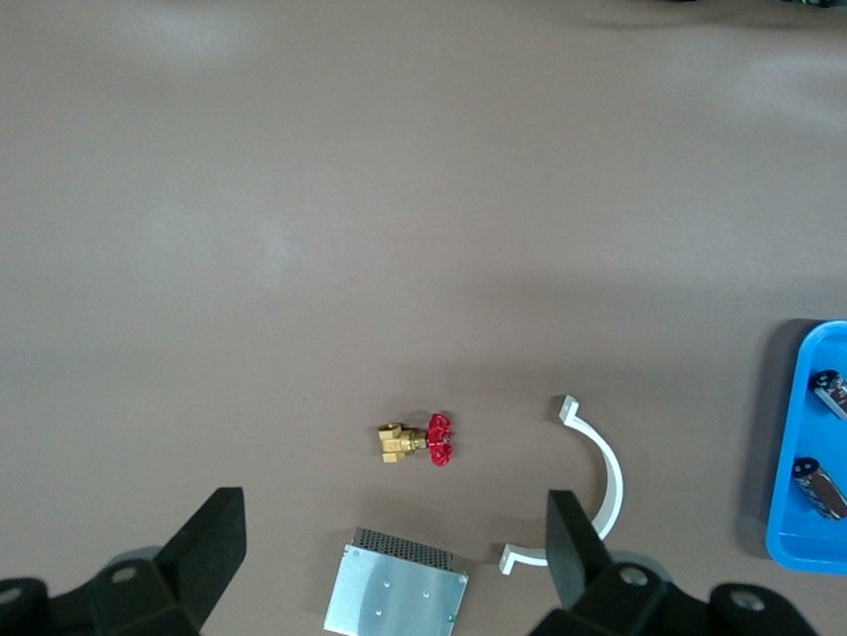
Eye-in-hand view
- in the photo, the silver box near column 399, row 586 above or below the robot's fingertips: below
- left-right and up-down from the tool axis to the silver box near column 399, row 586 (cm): 2.0 left / 23.7 down
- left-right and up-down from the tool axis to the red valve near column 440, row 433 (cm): 2.2 right / 7.4 down
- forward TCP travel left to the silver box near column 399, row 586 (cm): 33.8
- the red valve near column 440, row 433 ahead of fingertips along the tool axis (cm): 33.1
